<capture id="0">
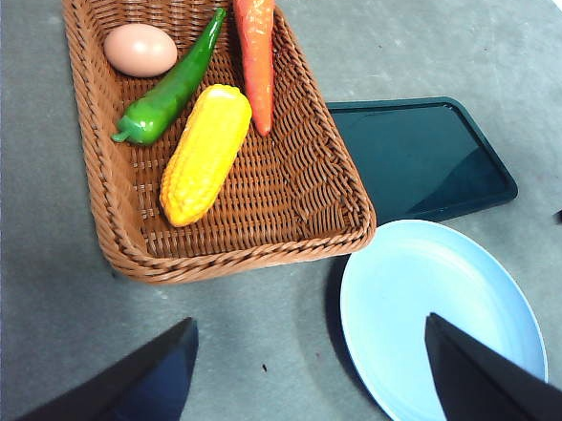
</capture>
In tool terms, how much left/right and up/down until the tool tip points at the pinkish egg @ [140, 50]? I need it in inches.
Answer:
5.8 inches left and 3.1 inches up, then it's aligned.
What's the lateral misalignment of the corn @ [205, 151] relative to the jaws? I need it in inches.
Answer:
Approximately 3.2 inches left.
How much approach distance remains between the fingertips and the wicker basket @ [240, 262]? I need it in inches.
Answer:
Looks like 5.8 inches.
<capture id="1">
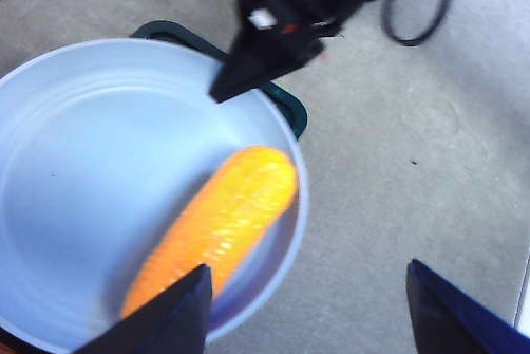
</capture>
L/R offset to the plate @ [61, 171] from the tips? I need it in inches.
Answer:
Around 6.5 inches left.
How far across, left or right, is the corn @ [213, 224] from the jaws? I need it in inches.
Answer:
Maybe 2.3 inches left.
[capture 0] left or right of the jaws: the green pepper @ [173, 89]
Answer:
The answer is left.
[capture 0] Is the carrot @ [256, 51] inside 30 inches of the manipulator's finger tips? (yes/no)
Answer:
Yes
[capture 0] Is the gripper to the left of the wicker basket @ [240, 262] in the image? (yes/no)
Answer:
No
